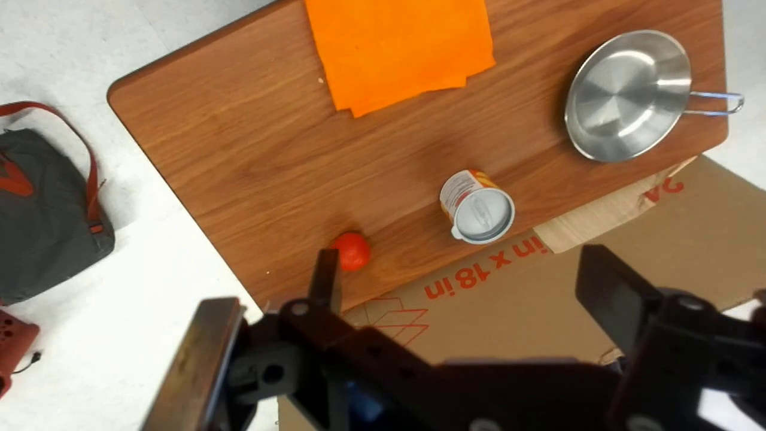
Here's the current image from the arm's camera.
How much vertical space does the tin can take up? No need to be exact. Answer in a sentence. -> I'd say 2 in.
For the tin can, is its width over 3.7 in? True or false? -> False.
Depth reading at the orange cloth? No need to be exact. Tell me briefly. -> Depth: 17 in.
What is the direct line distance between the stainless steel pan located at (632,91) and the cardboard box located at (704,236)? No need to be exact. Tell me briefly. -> Straight line: 7 in.
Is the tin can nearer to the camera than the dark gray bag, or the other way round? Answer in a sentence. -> The nearer one is the tin can.
